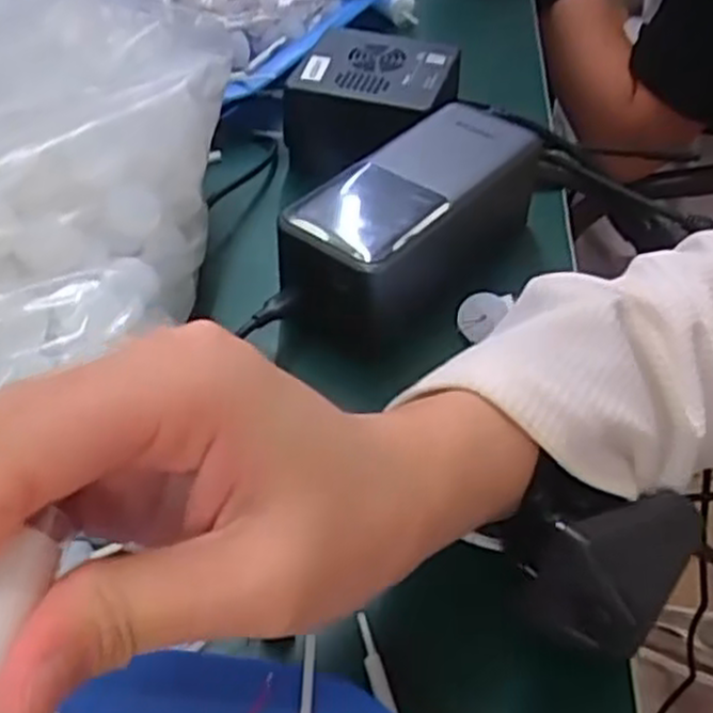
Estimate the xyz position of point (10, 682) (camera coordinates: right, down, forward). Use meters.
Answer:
(-0.057, 0.054, 0.140)

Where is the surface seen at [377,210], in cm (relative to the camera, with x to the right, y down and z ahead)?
(0.8, -5.8, 33.2)

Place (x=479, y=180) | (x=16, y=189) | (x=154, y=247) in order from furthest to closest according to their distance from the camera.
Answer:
(x=479, y=180)
(x=154, y=247)
(x=16, y=189)

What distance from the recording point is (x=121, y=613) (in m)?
0.155

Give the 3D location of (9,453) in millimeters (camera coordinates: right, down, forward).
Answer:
(-61, 17, 148)

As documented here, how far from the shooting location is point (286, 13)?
1.693 feet

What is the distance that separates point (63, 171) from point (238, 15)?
25.6 cm

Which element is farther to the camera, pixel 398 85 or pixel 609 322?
pixel 398 85

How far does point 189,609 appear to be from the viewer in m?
0.160

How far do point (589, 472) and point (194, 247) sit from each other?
17.9cm

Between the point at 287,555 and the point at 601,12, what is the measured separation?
1.921ft

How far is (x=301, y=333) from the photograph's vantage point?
0.344 m

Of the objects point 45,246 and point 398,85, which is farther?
point 398,85

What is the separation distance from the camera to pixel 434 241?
1.104ft

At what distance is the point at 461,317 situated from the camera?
355 millimetres

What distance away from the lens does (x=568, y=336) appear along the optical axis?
250 mm

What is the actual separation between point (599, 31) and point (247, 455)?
0.571 metres

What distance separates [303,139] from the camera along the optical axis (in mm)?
435

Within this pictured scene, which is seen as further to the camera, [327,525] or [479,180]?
[479,180]

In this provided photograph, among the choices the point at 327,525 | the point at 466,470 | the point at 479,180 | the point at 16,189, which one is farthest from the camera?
the point at 479,180

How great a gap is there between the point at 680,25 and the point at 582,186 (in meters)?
0.244

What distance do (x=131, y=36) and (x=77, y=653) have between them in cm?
26.4

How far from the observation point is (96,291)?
280 mm
